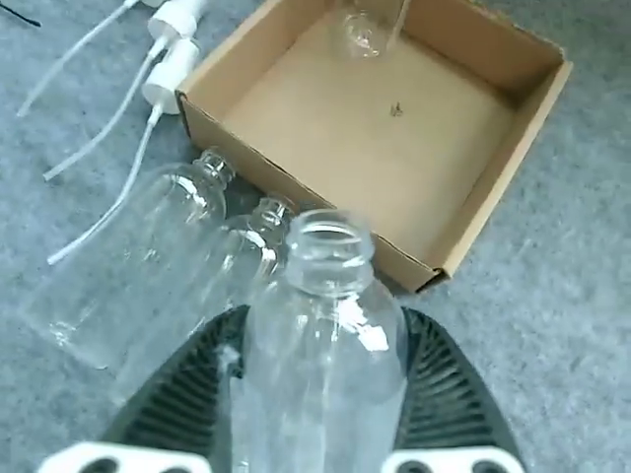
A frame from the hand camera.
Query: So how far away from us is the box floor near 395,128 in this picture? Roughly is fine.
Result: 0.26 meters
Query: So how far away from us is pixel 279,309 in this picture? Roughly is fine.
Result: 0.10 meters
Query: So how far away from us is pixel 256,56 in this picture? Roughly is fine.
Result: 0.24 meters
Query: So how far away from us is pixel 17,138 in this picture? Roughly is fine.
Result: 0.23 meters
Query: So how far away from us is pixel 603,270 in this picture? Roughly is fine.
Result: 0.25 meters
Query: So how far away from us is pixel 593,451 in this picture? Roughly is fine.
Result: 0.21 meters
